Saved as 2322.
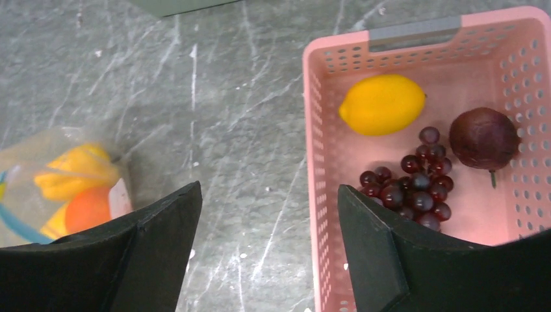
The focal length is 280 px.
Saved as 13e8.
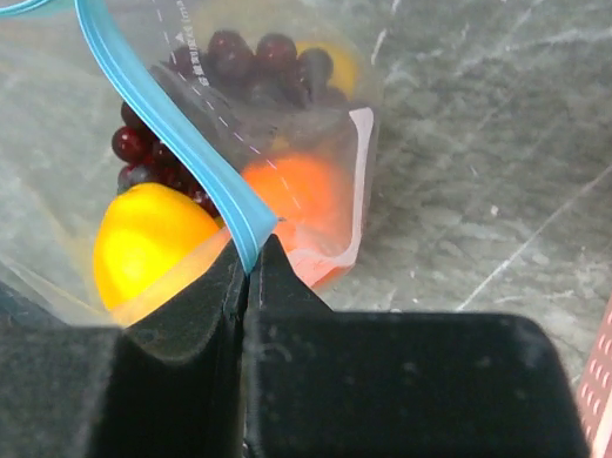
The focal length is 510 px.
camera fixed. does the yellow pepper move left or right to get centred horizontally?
right
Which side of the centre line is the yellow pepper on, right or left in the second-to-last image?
left
